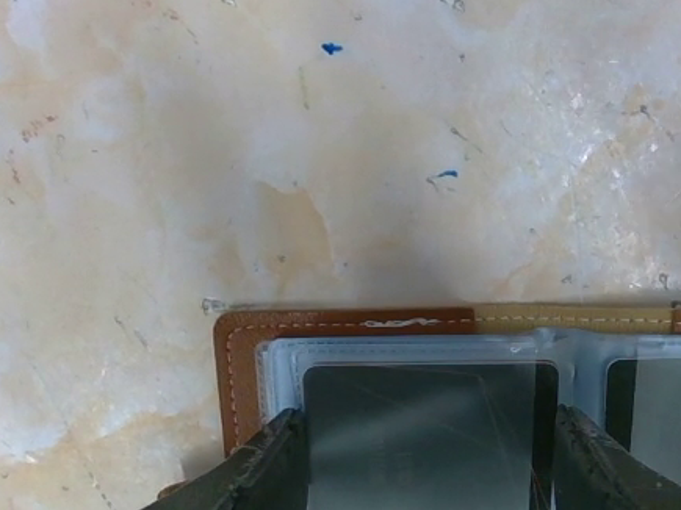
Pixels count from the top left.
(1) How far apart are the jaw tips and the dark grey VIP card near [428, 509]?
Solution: 19mm, roughly.
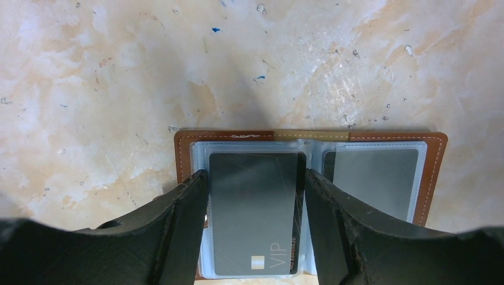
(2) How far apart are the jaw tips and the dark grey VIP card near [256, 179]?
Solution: 3mm, roughly.
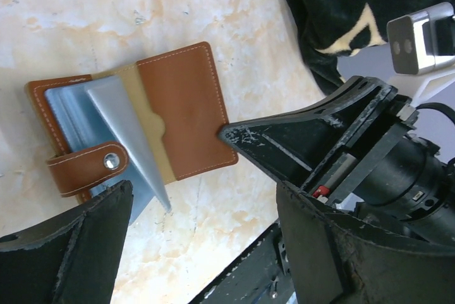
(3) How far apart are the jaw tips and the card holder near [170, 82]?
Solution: 102mm, roughly.
